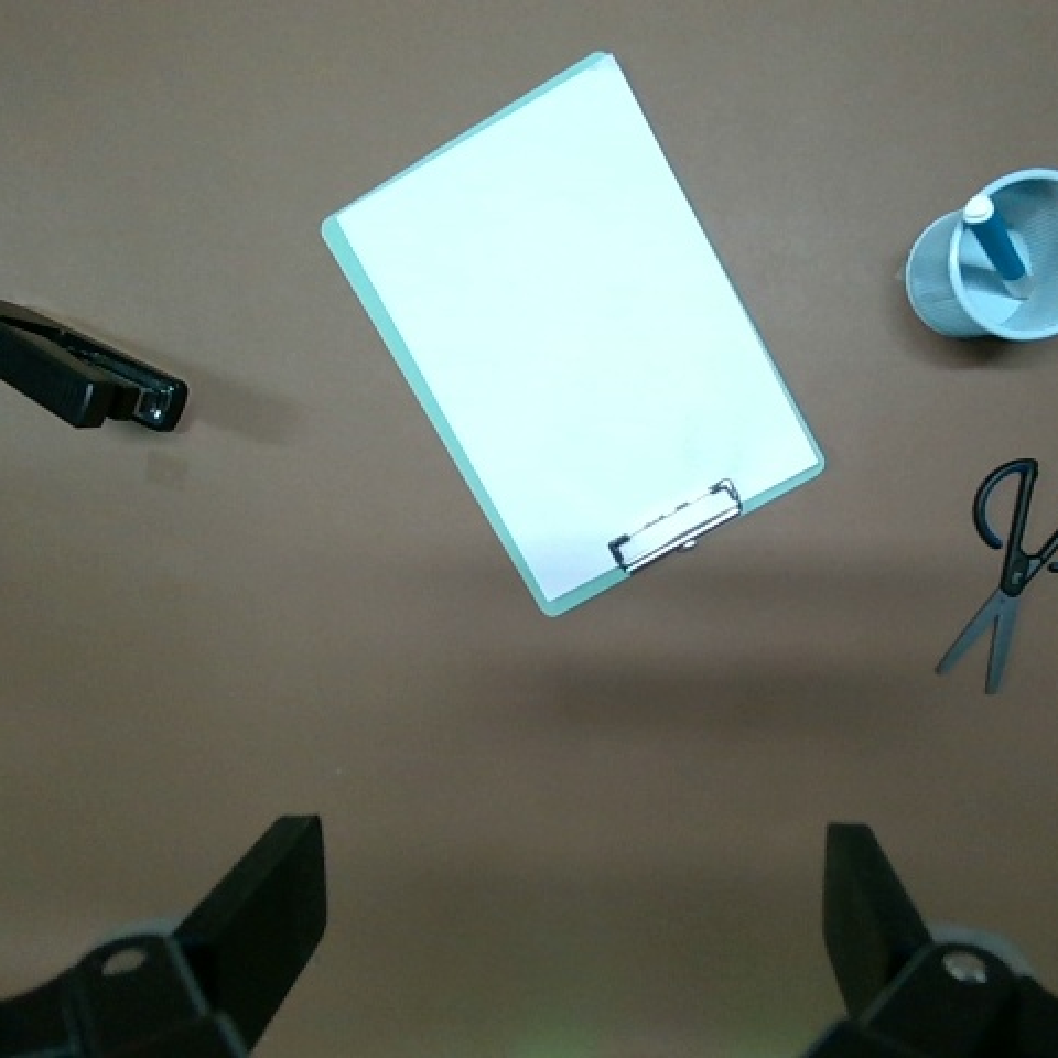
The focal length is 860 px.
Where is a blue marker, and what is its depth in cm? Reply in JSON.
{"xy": [977, 214], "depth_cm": 43.9}
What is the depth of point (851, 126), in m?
0.544
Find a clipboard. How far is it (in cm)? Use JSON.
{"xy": [547, 292], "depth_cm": 56.6}
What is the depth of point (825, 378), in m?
0.569
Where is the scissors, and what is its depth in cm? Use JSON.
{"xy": [1017, 571], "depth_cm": 58.1}
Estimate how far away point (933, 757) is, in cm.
60.7
